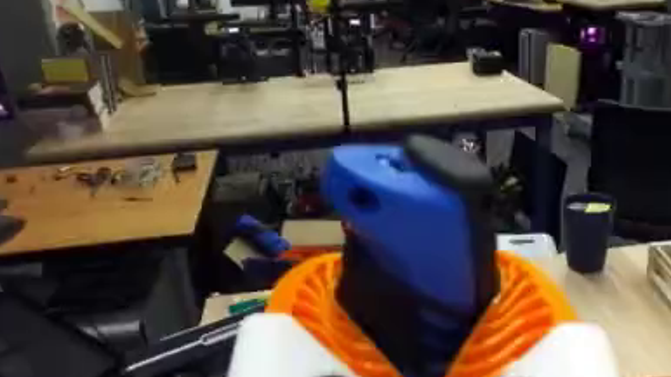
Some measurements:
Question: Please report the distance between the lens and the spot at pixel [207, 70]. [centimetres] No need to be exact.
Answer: 393 centimetres

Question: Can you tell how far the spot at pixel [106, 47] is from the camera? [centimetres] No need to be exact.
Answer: 292 centimetres

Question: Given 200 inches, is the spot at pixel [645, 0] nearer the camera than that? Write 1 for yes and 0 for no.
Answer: 1

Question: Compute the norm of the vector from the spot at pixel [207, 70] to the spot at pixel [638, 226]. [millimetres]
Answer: 2766 millimetres

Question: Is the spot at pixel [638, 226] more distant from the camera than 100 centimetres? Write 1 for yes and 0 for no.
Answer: 1

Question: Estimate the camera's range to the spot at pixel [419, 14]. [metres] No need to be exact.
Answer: 6.39 metres

